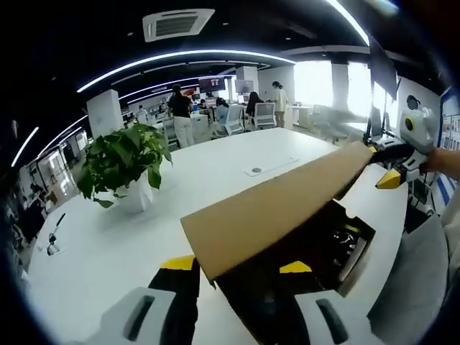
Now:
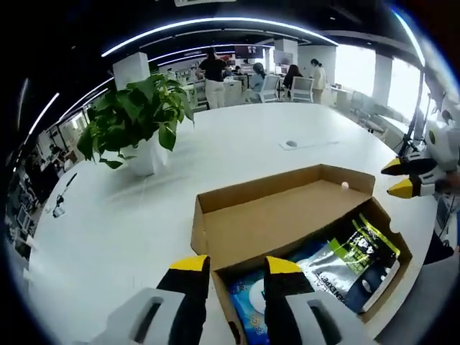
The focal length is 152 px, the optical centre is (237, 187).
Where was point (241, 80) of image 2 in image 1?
[207, 114]
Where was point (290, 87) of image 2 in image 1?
[253, 114]
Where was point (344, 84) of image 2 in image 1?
[304, 101]
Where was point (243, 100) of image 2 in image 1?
[210, 133]
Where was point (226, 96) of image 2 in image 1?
[194, 132]
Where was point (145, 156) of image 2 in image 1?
[135, 195]
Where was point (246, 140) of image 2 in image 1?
[217, 173]
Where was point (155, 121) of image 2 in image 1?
[141, 164]
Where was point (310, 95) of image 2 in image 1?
[273, 118]
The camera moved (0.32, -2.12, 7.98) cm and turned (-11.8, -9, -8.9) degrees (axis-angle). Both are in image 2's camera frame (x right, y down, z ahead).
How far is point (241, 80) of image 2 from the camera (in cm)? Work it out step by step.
Same point in image 1: (207, 114)
Lens distortion: too large to triangulate
Depth ≈ 259.2 cm
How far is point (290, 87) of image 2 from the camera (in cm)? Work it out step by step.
Same point in image 1: (253, 114)
Lens distortion: too large to triangulate
Depth ≈ 230.8 cm
